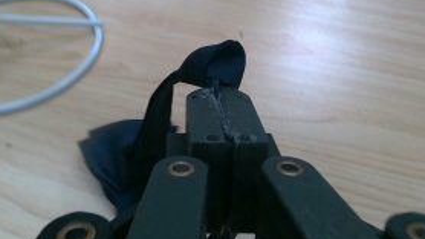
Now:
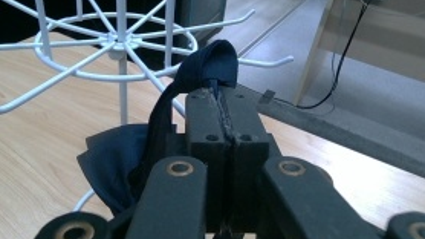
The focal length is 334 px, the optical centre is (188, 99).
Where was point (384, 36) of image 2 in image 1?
out of view
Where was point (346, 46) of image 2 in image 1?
out of view
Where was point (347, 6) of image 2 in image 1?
out of view
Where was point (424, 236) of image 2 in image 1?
on the gripper
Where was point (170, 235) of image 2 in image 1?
on the gripper
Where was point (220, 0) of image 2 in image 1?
out of view
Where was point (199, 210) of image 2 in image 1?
on the gripper
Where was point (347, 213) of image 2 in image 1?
on the gripper
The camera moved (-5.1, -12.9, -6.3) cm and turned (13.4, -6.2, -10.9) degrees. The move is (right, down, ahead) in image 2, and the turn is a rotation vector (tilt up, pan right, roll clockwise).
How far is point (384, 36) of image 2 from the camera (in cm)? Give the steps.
In image 1: out of view, so can't triangulate
Depth by eye ≈ 128.1 cm
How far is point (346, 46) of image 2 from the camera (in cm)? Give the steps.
In image 1: out of view, so can't triangulate
Depth by eye ≈ 137.2 cm
